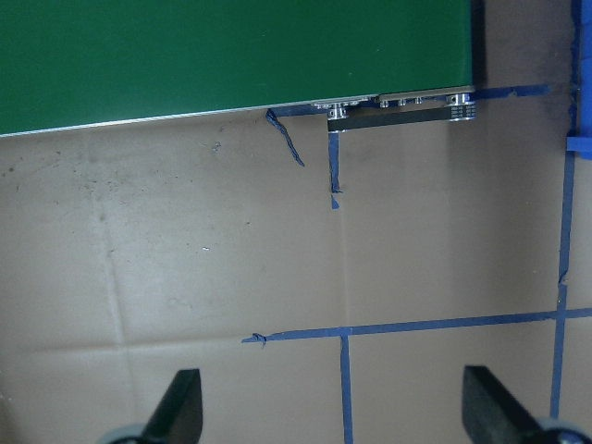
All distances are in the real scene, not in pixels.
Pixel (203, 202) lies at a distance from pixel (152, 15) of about 0.18 meters.
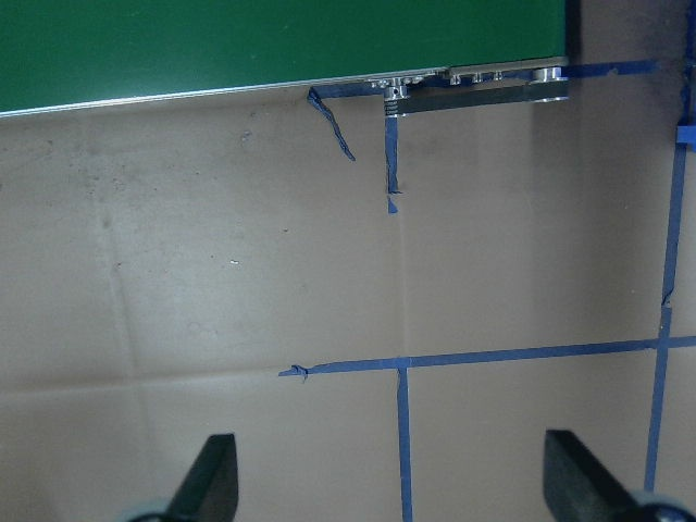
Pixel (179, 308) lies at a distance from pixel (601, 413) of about 0.40 meters.
